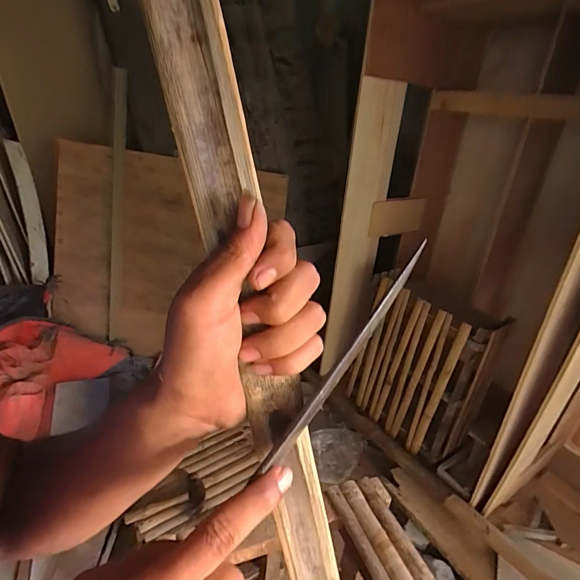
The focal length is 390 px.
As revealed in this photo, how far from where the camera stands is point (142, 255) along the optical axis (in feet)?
6.74

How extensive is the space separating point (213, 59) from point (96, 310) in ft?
6.77

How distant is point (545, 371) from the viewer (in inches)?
48.59

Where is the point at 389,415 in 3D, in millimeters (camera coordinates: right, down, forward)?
(447, 563, 1737)

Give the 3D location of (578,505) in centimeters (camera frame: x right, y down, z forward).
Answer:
(114.1, 85.1, 152.5)

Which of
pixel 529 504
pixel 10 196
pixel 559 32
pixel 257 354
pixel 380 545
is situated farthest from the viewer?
pixel 10 196

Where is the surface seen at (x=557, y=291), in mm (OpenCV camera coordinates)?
(757, 6, 1092)

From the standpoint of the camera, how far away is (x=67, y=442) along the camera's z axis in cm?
29.3

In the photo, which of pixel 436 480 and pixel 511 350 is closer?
pixel 436 480

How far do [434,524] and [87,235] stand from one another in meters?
2.02

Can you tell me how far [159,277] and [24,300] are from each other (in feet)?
2.03

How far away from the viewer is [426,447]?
1.59m

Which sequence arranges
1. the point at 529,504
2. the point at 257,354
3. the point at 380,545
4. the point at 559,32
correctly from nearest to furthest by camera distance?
the point at 257,354
the point at 380,545
the point at 559,32
the point at 529,504

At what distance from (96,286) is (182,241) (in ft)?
1.64

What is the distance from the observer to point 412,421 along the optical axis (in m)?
1.65

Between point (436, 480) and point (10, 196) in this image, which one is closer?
point (436, 480)

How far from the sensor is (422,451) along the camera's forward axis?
1604mm

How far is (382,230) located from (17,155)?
189.8cm

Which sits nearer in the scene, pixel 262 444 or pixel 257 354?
pixel 257 354

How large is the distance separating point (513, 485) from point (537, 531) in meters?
0.16

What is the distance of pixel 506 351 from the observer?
1.85 metres

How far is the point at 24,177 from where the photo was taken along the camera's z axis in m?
1.93

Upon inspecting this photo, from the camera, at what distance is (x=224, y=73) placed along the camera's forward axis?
19.8 cm
